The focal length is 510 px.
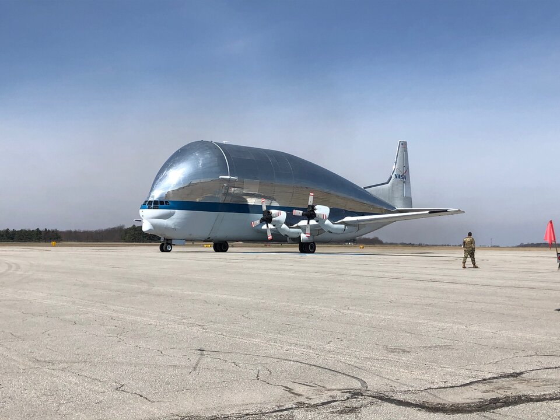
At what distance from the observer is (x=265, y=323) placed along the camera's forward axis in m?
9.01

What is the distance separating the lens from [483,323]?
9062 mm

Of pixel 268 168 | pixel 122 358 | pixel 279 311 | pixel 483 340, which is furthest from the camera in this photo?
pixel 268 168

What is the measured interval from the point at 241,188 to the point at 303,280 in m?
26.6

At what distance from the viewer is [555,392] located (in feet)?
16.8

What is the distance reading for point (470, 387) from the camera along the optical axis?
17.4 ft

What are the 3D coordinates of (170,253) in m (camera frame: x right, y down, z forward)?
(-8.37, 3.32, 38.78)

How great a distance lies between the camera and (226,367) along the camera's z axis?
6.08 m

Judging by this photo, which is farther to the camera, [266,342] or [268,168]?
[268,168]

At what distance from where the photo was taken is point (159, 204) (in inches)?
1576

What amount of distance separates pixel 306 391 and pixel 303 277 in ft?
40.3

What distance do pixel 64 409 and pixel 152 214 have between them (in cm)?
3633

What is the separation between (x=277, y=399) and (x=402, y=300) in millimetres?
7677

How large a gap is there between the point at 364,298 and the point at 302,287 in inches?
105

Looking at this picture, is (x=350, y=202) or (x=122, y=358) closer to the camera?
(x=122, y=358)

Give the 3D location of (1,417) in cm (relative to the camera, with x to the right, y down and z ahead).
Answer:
(-244, 182, 444)

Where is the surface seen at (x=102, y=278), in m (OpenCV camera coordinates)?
(-5.89, 2.28, 16.88)

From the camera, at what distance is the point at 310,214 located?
4309 cm

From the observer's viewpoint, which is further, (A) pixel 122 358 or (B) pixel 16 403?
(A) pixel 122 358

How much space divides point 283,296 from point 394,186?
1936 inches

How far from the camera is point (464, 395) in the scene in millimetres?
5020

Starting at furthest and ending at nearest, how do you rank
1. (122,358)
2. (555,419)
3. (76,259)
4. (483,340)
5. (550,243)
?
(76,259) → (550,243) → (483,340) → (122,358) → (555,419)

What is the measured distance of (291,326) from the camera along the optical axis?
28.6 ft
